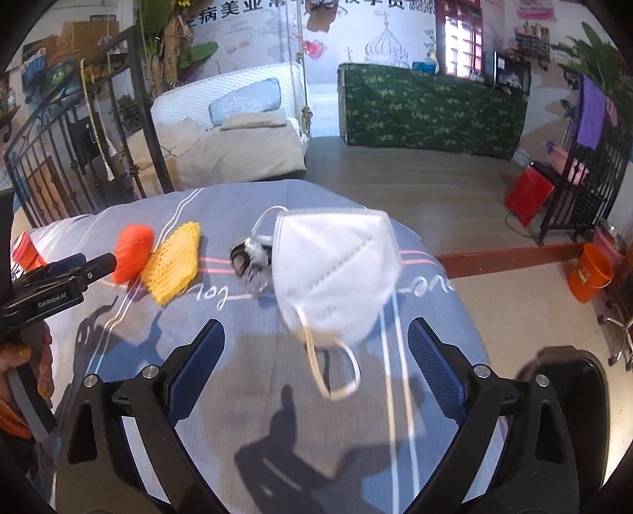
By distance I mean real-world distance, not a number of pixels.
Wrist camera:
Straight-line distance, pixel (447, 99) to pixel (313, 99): 123cm.
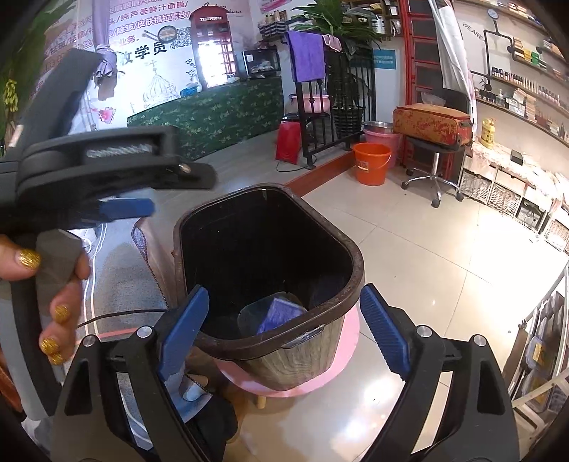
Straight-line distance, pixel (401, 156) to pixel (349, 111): 60cm.
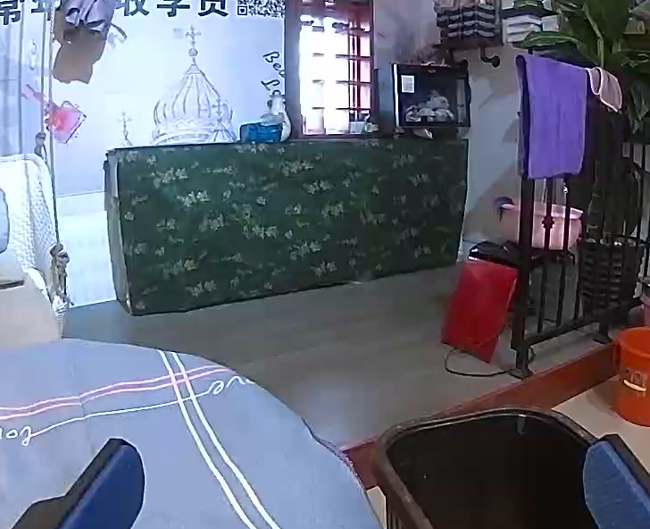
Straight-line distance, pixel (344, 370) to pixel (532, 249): 71cm.
